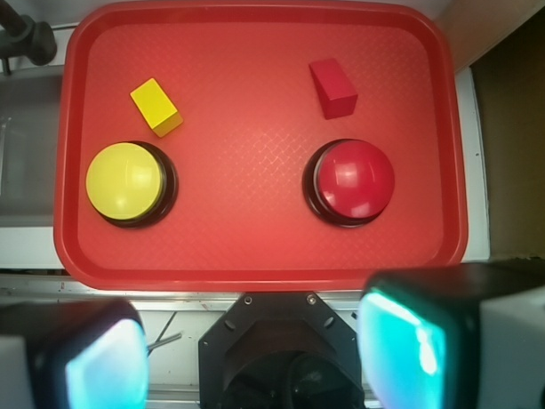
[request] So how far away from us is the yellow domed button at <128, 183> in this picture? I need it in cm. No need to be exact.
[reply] 25 cm
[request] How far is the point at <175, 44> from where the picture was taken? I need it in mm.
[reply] 305 mm
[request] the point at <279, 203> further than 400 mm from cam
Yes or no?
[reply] no
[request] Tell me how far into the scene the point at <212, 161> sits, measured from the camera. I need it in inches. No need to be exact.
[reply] 12 in
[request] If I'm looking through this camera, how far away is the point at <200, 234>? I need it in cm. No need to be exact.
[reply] 29 cm
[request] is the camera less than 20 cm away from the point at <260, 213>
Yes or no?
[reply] no
